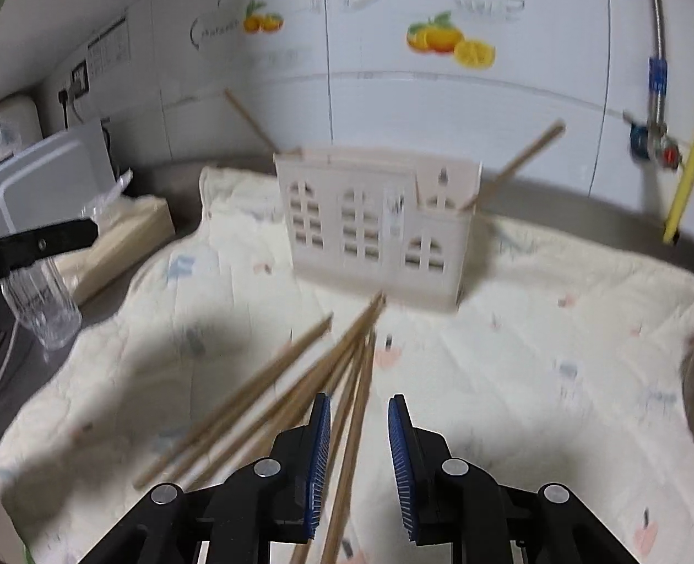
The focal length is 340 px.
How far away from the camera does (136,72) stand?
1.486 ft

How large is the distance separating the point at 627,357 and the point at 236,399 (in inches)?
14.96

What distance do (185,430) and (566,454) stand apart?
0.295 m

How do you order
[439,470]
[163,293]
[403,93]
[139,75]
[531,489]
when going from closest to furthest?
[439,470] → [531,489] → [403,93] → [163,293] → [139,75]

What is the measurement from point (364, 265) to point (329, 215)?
6.0 centimetres

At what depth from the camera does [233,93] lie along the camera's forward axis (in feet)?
1.407

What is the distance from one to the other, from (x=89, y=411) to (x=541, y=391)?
411mm

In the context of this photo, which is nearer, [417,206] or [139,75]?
[417,206]

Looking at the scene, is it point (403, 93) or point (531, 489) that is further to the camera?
point (403, 93)

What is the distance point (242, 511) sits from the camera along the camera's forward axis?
57 mm

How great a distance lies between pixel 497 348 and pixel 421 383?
85 millimetres

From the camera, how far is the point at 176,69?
429 mm

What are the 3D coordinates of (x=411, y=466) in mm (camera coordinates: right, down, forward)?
(17, 47, 77)

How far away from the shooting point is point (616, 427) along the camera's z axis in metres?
0.195

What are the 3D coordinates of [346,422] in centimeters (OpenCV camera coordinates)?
(-0.1, 10.2, 23.3)

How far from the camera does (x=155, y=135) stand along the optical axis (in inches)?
20.67

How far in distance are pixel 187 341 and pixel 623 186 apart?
1.703ft

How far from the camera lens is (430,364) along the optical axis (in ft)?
0.895

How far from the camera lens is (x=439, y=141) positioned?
0.370 metres

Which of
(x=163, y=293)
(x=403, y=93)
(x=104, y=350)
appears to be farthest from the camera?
(x=163, y=293)

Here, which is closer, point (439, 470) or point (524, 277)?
point (439, 470)

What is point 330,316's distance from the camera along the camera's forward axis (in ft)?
1.082

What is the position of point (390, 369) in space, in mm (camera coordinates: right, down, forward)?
(36, 72, 271)
